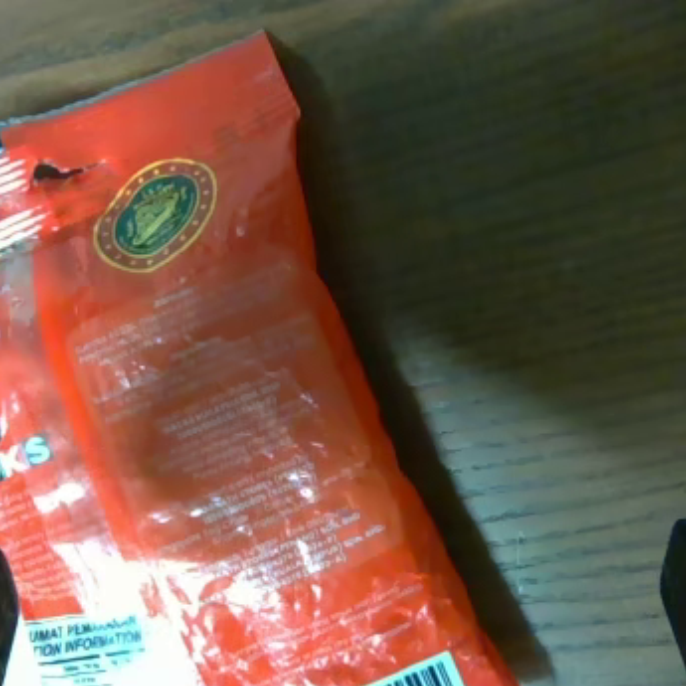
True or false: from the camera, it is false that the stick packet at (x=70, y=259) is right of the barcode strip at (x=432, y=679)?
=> True.
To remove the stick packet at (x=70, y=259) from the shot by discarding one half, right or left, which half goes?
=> Left.
